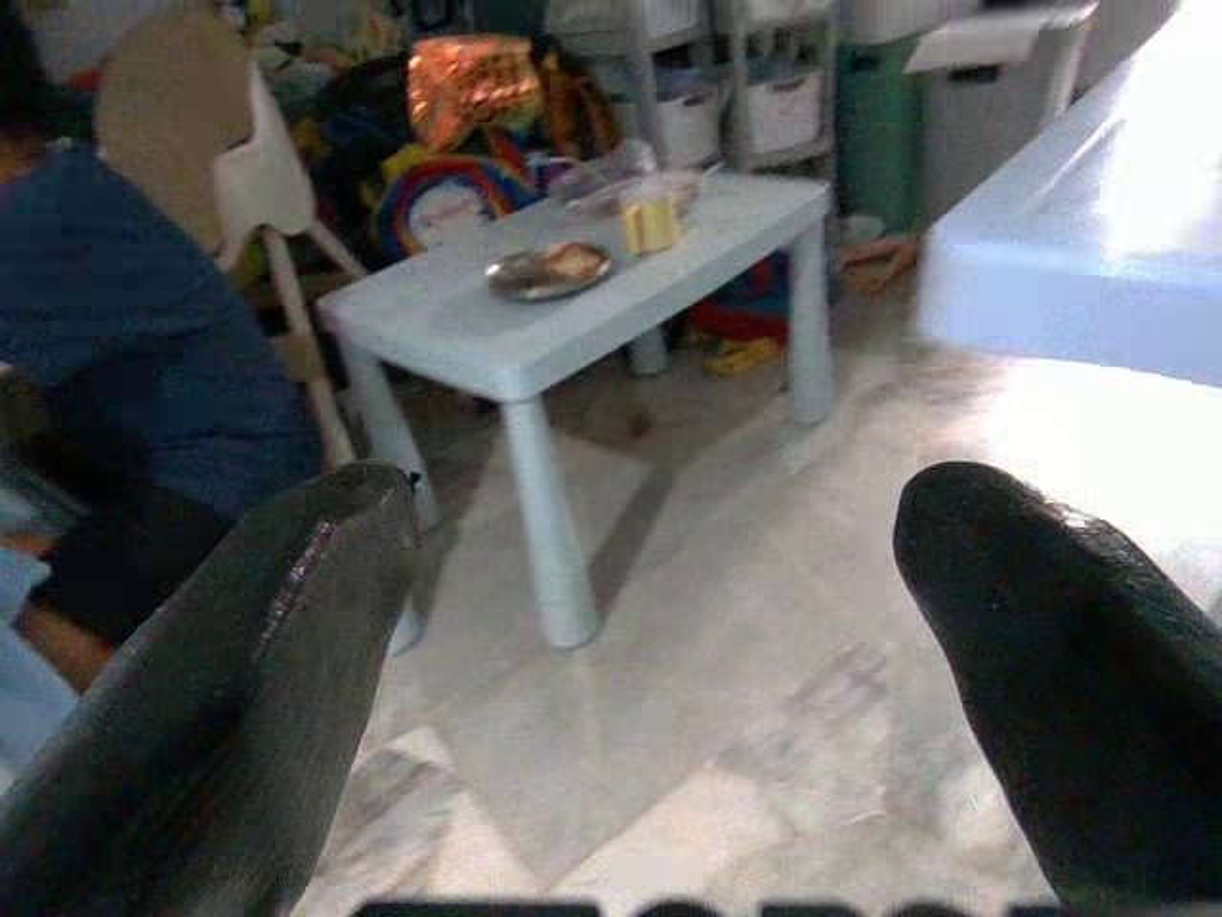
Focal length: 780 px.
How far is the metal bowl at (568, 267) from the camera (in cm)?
107.2
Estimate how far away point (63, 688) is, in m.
0.724
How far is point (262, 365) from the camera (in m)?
0.950
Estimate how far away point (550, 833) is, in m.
0.883
